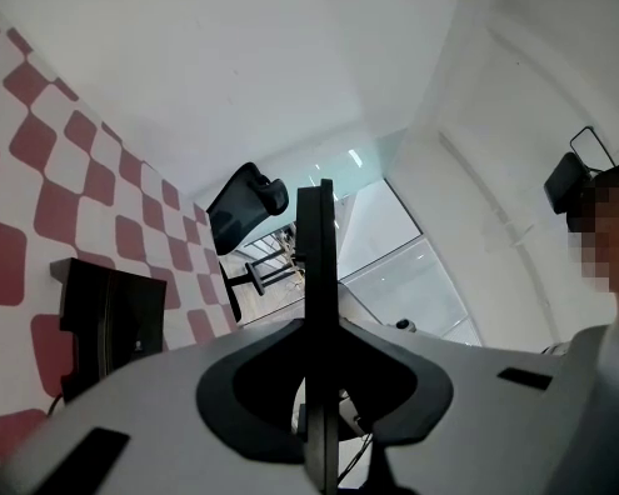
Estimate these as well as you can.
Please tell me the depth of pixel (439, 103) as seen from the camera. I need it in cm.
~142.8 cm

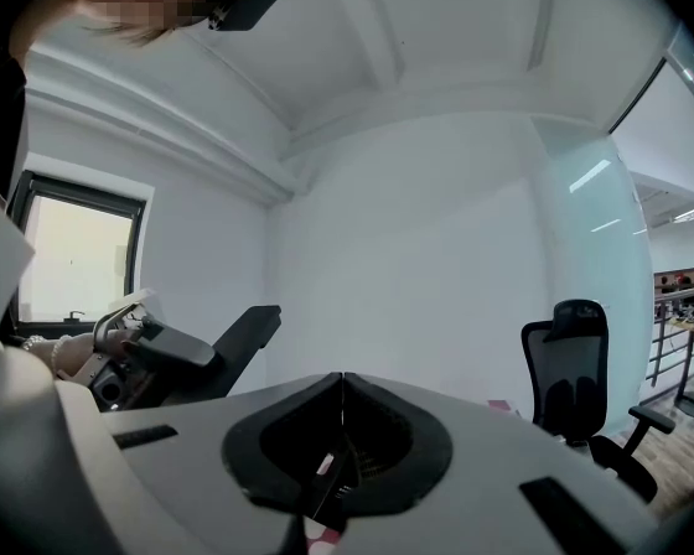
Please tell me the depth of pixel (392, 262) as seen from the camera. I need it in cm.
~122.9 cm

